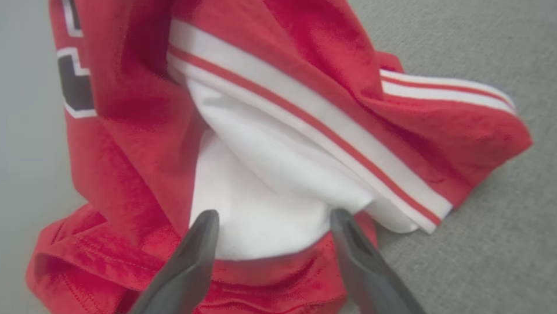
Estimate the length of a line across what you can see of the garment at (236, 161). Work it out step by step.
True size ≈ 17.1 cm
Opposite edges: (71, 161), (505, 161)
Size in pixels = 505 - 71 = 434 px
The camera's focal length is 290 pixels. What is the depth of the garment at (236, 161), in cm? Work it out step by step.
Depth = focal length × true size / size in pixels = 290 × 17.1 / 434 = 11.4 cm
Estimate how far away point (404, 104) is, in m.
0.108
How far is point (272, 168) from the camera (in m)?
0.105
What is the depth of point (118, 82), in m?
0.096
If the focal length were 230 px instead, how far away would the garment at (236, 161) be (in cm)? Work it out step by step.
Depth = focal length × true size / size in pixels = 230 × 17.1 / 434 = 9.1 cm
